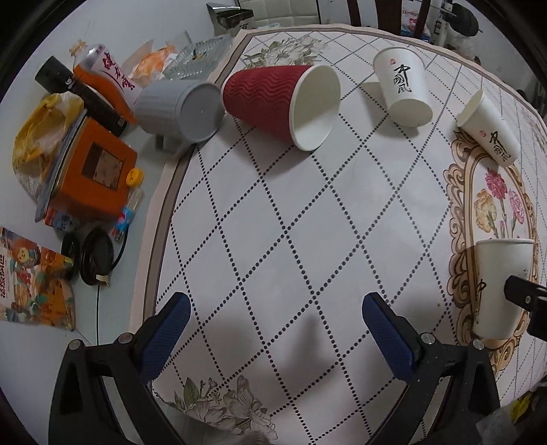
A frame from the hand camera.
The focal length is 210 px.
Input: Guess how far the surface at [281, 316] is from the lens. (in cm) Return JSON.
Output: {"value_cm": 17.2}
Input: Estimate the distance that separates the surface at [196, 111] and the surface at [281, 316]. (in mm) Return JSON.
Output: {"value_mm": 226}
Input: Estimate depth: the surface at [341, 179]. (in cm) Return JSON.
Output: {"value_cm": 19.0}
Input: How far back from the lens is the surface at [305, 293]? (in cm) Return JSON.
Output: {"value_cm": 17.3}
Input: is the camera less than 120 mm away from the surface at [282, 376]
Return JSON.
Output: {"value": false}
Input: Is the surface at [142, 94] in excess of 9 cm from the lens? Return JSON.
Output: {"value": true}
